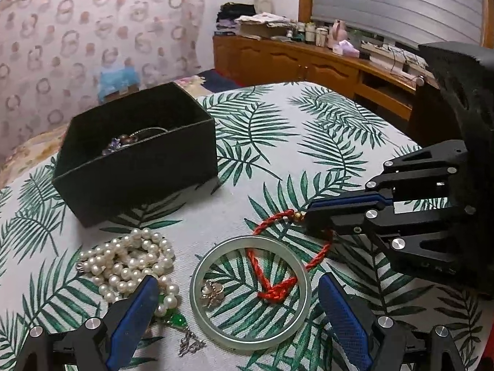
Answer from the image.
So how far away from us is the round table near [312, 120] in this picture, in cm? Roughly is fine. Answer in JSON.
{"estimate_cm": 27}
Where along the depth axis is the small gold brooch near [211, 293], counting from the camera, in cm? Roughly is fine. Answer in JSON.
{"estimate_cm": 13}
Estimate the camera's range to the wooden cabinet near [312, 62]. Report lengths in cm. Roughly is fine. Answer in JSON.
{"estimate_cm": 110}
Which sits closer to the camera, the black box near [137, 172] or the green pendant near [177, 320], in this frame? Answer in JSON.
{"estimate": "green pendant"}
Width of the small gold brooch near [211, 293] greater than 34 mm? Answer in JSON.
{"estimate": false}
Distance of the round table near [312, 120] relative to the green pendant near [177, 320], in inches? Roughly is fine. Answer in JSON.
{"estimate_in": 11}
